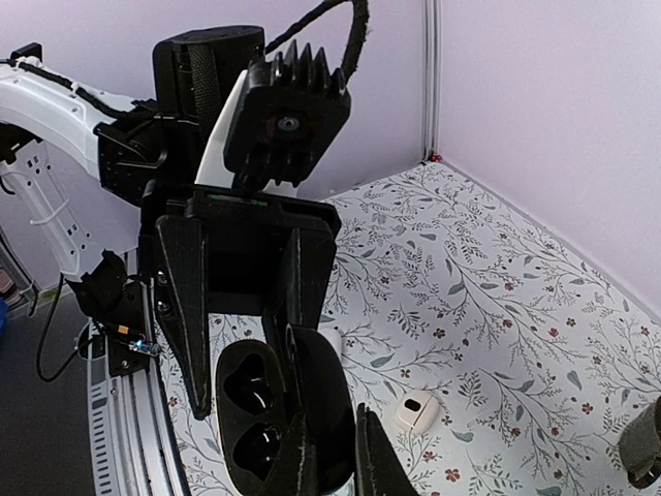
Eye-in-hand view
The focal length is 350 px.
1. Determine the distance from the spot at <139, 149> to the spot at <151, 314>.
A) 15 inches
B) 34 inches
A
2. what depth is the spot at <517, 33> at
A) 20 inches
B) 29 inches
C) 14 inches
A
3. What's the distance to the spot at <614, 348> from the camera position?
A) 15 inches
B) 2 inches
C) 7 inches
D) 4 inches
A
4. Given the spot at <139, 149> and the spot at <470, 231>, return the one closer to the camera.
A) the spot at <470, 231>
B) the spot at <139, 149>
B
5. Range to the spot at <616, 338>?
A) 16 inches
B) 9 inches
A
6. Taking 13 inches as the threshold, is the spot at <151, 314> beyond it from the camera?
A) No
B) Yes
B
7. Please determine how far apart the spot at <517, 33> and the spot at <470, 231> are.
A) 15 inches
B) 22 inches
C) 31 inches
A
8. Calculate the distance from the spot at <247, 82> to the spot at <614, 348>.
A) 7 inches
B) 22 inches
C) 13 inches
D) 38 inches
B
